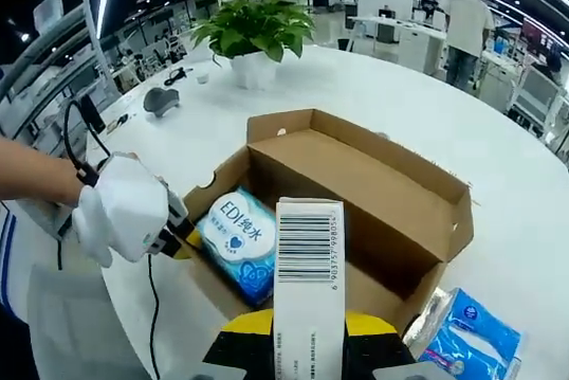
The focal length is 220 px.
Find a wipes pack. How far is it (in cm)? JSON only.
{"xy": [242, 241], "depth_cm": 24.4}
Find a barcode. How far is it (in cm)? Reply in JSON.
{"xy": [306, 271], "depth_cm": 8.9}
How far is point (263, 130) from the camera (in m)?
0.311
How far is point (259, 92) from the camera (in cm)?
60.2
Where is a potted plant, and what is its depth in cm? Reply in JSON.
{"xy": [253, 33], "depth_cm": 44.9}
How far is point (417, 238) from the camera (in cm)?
20.2
